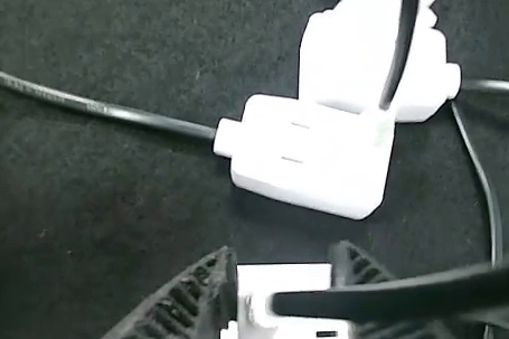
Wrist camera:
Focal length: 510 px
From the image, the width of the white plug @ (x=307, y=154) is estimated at 3 centimeters.
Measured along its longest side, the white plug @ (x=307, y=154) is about 6 centimeters.
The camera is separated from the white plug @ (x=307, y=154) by 16 centimeters.
